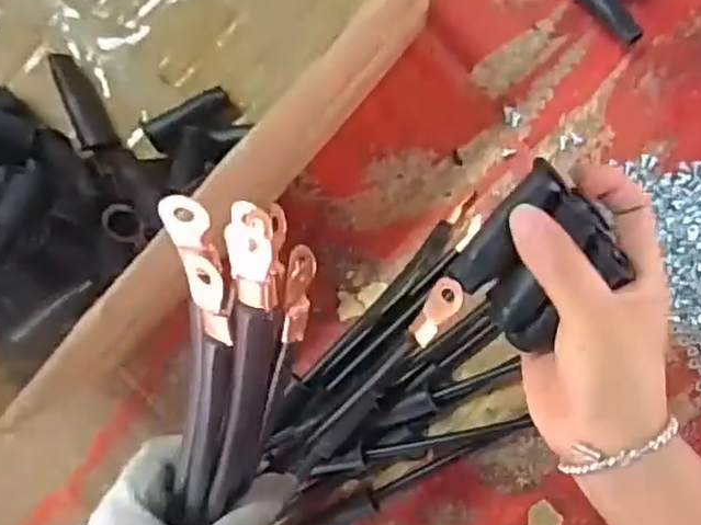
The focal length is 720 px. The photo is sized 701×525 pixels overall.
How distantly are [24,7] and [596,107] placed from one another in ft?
1.315

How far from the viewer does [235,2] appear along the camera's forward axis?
23.31 inches

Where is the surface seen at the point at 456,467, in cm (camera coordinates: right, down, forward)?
(8.4, 16.2, 55.1)

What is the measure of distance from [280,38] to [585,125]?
9.17 inches

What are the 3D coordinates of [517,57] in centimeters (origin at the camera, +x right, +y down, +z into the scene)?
(13.5, -15.7, 58.3)

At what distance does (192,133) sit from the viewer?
565mm

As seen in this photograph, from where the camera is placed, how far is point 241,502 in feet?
1.246

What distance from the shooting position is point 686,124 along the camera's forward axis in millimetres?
552

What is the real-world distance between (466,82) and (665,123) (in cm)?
15.9

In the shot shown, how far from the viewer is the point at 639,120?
22.06 inches

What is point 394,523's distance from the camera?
55.6 cm

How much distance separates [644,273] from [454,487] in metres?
0.306

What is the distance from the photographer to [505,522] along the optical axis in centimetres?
54.3

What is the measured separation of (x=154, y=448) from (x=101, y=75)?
302 mm

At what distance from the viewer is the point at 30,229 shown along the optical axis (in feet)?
1.770

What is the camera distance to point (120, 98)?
590mm

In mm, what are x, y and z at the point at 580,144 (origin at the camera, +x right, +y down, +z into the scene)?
(184, -93, 567)
